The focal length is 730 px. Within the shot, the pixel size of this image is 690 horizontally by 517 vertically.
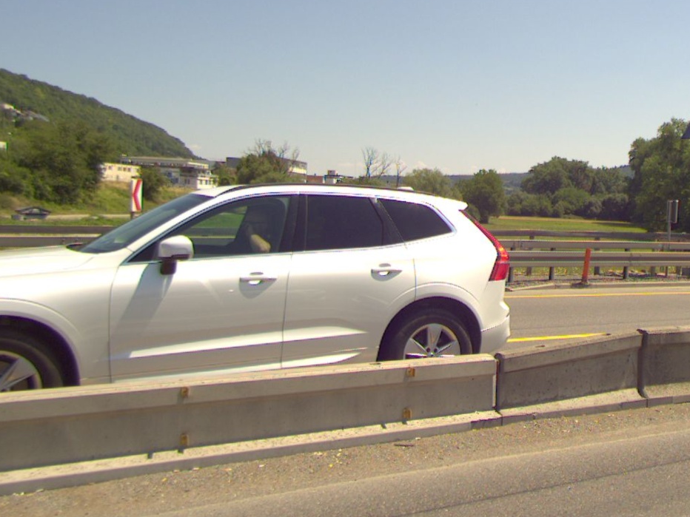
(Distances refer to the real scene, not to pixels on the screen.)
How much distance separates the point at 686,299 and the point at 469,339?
24.3 ft

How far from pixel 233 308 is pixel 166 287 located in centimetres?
44

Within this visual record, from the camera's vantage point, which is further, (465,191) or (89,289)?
(465,191)

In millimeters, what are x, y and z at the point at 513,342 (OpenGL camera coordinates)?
(1408, -687, -6013)

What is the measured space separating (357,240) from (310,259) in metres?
0.42

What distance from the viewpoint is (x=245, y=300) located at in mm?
5219

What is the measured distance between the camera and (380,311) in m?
5.57

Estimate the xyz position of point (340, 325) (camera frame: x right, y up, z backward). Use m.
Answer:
(-0.02, -0.47, -5.47)

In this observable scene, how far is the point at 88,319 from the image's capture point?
197 inches

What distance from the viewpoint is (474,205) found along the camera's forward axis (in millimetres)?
6025

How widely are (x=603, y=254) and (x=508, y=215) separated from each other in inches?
382

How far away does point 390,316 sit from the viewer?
5595 mm

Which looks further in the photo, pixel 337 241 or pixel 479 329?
pixel 479 329

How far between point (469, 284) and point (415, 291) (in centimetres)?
47

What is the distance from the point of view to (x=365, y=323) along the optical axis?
18.1 ft

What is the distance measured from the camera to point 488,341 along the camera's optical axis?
5.94 metres

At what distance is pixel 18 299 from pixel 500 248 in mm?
3425

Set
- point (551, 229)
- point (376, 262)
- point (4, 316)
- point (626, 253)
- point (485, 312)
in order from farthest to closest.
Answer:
point (551, 229) → point (626, 253) → point (485, 312) → point (376, 262) → point (4, 316)

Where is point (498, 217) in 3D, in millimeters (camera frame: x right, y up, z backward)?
(1313, 338, -6142)

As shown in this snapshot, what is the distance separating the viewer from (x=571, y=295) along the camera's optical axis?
1187 cm

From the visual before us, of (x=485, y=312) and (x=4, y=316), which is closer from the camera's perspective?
(x=4, y=316)

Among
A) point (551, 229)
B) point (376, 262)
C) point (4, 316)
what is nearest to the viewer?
point (4, 316)

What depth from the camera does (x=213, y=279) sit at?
203 inches
